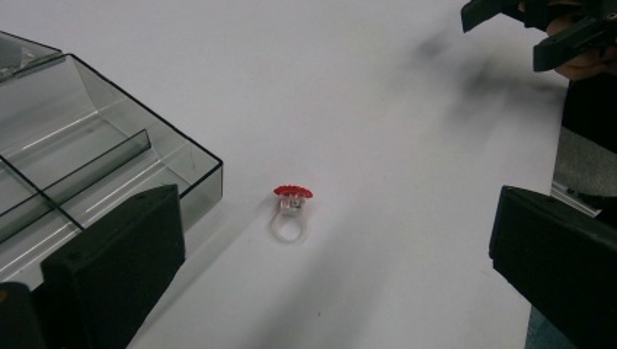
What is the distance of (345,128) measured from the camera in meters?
0.256

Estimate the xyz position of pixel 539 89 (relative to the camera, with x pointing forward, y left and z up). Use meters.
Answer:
(0.356, -0.265, 0.096)

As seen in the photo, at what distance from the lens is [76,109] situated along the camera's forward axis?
20.3cm

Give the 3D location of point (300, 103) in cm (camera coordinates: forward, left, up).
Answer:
(26.3, 0.5, 5.8)

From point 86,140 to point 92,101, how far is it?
0.026 m

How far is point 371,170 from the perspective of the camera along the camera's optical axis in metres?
0.233

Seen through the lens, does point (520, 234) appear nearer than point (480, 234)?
Yes

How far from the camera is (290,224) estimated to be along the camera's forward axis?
0.195 metres

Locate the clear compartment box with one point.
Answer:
[88,167]

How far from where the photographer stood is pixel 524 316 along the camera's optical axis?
18.7cm

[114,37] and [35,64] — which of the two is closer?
[35,64]

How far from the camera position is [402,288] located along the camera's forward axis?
0.183 metres

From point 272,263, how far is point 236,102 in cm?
13.5

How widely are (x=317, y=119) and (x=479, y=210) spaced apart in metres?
0.140

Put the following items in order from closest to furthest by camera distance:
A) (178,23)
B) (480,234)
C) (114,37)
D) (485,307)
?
(485,307) < (480,234) < (114,37) < (178,23)

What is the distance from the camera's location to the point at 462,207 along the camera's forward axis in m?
0.228

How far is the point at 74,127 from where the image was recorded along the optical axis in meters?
0.204

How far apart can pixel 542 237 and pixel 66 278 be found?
0.308 feet
